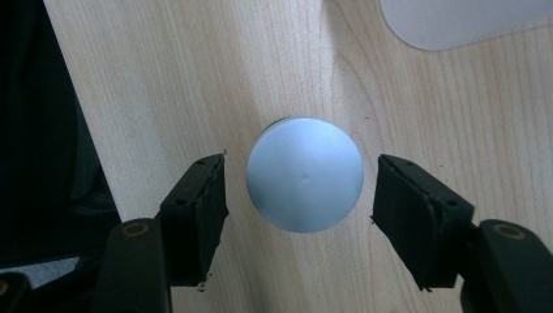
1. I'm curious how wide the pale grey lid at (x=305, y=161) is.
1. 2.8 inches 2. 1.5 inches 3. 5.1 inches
2
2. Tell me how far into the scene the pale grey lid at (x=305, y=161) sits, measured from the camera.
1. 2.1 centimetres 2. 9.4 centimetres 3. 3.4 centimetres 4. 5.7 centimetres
2
